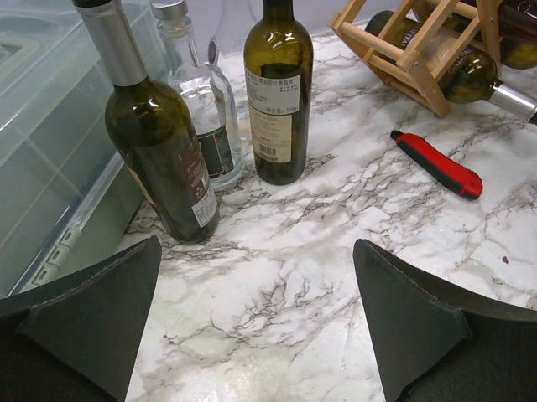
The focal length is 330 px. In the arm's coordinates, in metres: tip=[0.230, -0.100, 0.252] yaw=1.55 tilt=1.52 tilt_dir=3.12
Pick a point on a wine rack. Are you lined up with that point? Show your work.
Wine rack: at (433, 16)
Going straight down, the gripper lands at: (273, 361)
Error right in the picture ~ 0.179 m
Error up in the picture ~ 0.295 m
Picture right, in the arm's axes = (cos(yaw), sin(yaw)) = (cos(1.55), sin(1.55)) = (0.021, 1.000)
Picture up, in the arm's axes = (-sin(yaw), cos(yaw)) = (-1.000, 0.021)
Move = error right * picture right + error up * picture up = 0.179 * (0.021, 1.000) + 0.295 * (-1.000, 0.021) = (-0.291, 0.185) m
Goal = tip + move = (0.230, -0.100) + (-0.291, 0.185) = (-0.061, 0.085) m
Distance to move = sqrt((-0.291)**2 + 0.185**2) = 0.345 m
Lined up (within 0.02 m)? 0.345 >= 0.02, so no
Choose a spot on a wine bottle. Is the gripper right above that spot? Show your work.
Wine bottle: at (149, 129)
Going straight down, the gripper lands at: (273, 361)
Error right in the picture ~ -0.097 m
Error up in the picture ~ 0.140 m
Picture right, in the arm's axes = (cos(yaw), sin(yaw)) = (cos(1.55), sin(1.55)) = (0.021, 1.000)
Picture up, in the arm's axes = (-sin(yaw), cos(yaw)) = (-1.000, 0.021)
Move = error right * picture right + error up * picture up = -0.097 * (0.021, 1.000) + 0.140 * (-1.000, 0.021) = (-0.142, -0.094) m
Goal = tip + move = (0.230, -0.100) + (-0.142, -0.094) = (0.088, -0.194) m
Distance to move = sqrt((-0.142)**2 + (-0.094)**2) = 0.170 m
Lined up (within 0.02 m)? 0.170 >= 0.02, so no
